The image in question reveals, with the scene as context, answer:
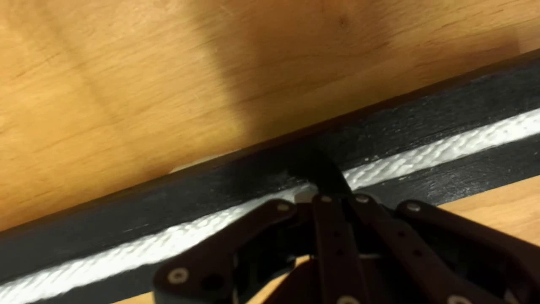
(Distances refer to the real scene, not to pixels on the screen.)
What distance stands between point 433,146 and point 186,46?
15.5 cm

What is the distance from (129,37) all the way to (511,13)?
235mm

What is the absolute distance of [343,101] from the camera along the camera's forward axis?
209 millimetres

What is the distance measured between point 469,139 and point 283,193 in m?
0.100

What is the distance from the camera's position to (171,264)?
0.294ft

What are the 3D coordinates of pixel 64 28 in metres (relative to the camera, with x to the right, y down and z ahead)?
(-0.128, -0.078, 0.191)

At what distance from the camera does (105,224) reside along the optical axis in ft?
0.582

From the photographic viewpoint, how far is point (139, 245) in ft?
0.597

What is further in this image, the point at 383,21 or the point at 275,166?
the point at 383,21

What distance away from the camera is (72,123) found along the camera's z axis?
8.41 inches

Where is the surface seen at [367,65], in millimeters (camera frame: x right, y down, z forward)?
(62, -57, 201)

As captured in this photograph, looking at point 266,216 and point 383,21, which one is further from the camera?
point 383,21

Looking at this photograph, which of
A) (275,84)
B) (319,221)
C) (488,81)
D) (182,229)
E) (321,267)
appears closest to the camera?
(321,267)

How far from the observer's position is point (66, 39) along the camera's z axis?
0.635ft

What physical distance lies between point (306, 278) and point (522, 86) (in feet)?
0.475

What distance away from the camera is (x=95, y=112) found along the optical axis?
0.211 m

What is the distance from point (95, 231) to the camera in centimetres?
17.9

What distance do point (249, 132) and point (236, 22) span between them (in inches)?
2.80

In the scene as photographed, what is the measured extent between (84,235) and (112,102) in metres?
0.087

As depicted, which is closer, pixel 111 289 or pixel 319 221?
pixel 319 221

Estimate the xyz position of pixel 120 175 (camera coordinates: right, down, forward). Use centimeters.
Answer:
(-11.2, 1.6, 22.9)

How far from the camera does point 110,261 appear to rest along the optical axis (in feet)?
0.608

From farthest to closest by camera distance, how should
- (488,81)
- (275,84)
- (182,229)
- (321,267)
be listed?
(275,84) → (182,229) → (488,81) → (321,267)
